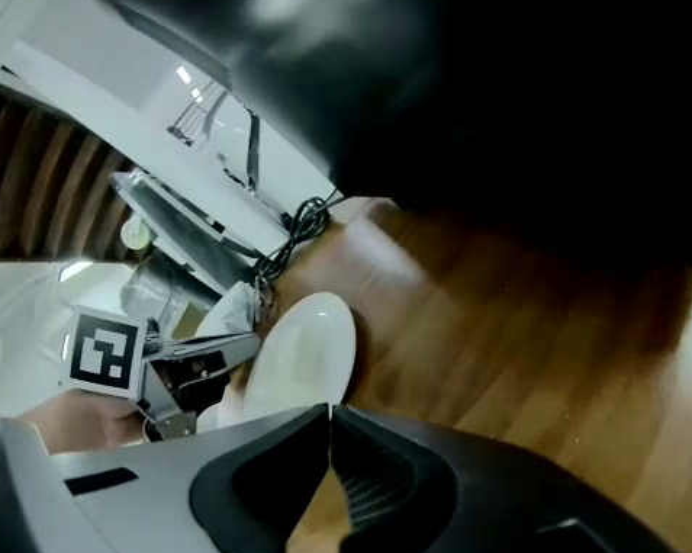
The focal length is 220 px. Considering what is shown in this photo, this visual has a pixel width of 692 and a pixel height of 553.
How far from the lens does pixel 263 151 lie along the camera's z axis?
1.19 m

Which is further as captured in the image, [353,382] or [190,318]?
[190,318]

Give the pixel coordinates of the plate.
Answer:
(303,350)

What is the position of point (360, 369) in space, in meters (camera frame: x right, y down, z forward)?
(0.015, 0.092, 0.206)

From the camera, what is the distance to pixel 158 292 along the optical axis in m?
1.82

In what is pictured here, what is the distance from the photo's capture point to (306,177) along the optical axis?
1337 mm

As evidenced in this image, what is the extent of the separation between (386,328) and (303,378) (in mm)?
122

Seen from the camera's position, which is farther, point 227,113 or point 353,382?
point 227,113

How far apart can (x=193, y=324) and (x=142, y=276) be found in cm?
82.0

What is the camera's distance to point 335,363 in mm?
220

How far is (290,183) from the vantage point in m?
1.36

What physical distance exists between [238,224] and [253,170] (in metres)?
0.47

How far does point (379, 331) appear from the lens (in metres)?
0.22

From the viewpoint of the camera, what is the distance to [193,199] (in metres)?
0.93

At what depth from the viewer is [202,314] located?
1887 mm

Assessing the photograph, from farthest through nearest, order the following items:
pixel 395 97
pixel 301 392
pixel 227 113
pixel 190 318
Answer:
pixel 190 318 → pixel 227 113 → pixel 301 392 → pixel 395 97

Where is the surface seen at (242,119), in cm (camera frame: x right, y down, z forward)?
(-57.6, -93.4, 106.7)

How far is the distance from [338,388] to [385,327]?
0.249 feet
